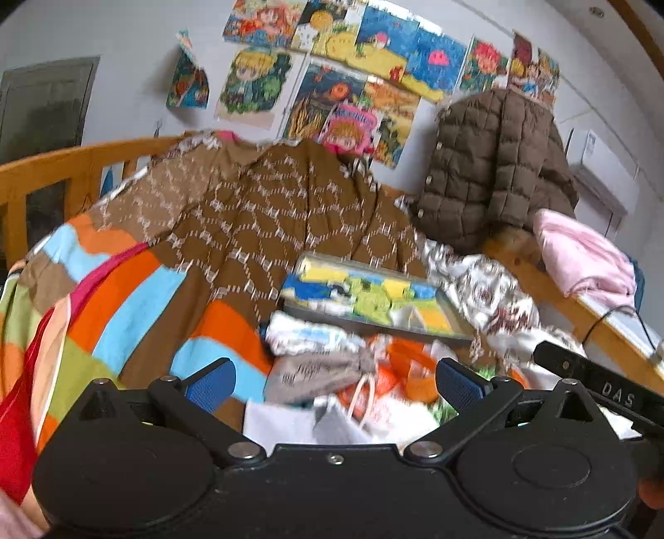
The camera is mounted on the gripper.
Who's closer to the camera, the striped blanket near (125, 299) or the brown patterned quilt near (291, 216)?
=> striped blanket
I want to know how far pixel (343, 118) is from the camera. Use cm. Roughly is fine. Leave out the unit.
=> 122
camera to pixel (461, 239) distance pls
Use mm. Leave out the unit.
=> 1004
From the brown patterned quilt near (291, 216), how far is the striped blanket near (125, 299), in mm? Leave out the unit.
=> 496
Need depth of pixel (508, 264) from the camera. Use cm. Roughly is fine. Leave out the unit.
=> 84
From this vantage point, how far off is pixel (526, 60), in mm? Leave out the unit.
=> 1112
